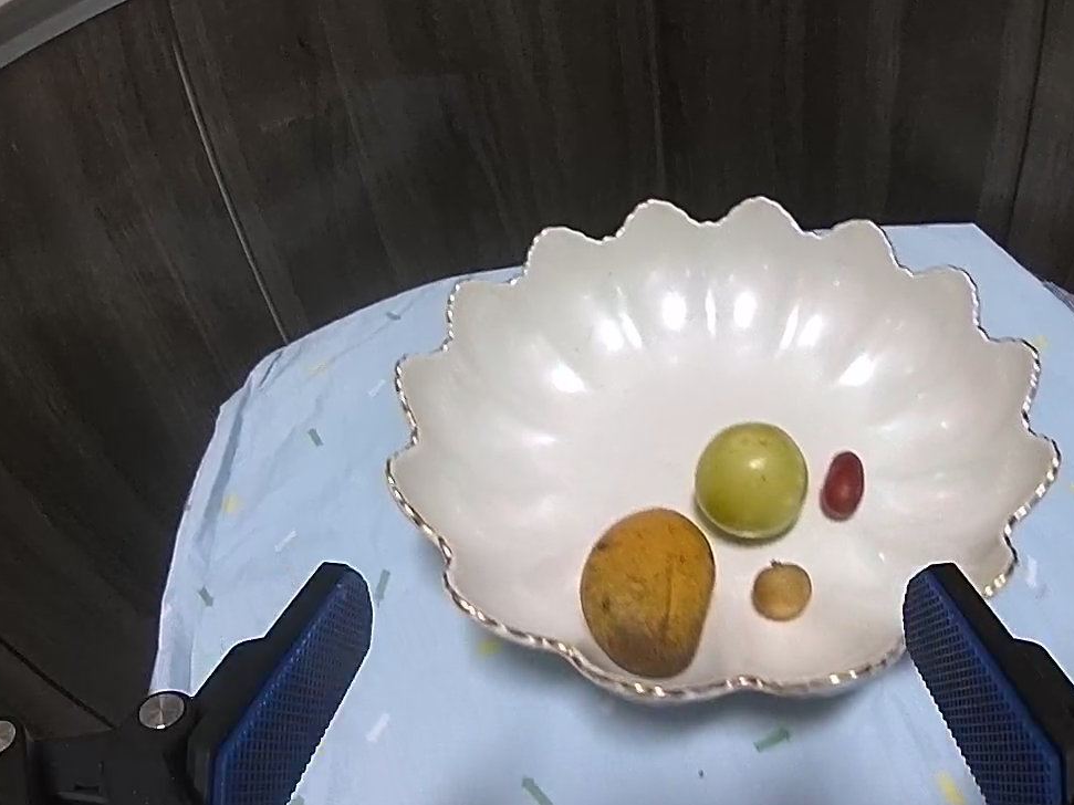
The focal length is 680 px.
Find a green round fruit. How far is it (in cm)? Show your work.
Pixel: (751, 480)
Opposite edges: (743, 542), (758, 423)
Apparent span = √((758 - 743)² + (542 - 423)²) = 120 px
Physical span ≈ 5.0 cm
Depth = focal length × physical span / apparent span = 680 × 5.0 / 120 = 28.3 cm
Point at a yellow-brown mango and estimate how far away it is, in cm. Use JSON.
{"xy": [646, 607], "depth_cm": 22.1}
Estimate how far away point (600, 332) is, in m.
0.369
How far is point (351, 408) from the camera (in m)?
0.371
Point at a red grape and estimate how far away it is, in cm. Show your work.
Pixel: (842, 485)
Opposite edges: (832, 520), (854, 454)
Apparent span = √((854 - 832)² + (520 - 454)²) = 70 px
Physical span ≈ 3.1 cm
Depth = focal length × physical span / apparent span = 680 × 3.1 / 70 = 30.1 cm
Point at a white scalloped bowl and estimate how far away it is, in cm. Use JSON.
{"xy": [602, 356], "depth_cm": 36.7}
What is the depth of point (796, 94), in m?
0.551
